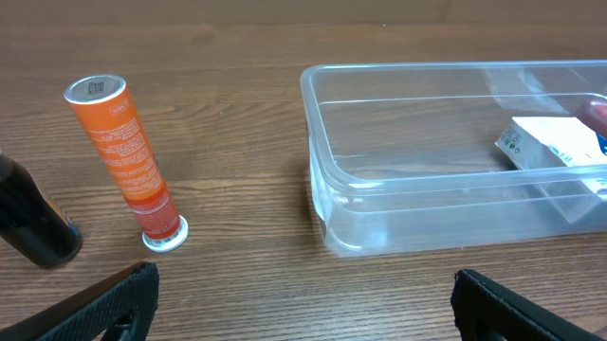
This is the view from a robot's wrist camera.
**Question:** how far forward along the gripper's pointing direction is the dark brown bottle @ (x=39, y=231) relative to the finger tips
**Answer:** 9.2 cm

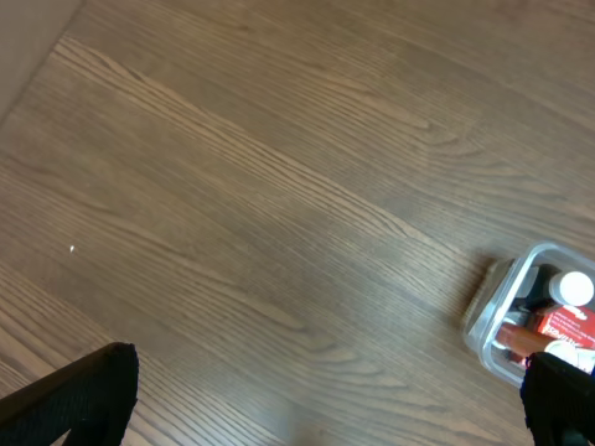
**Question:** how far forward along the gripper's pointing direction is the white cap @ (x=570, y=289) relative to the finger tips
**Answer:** 21.6 cm

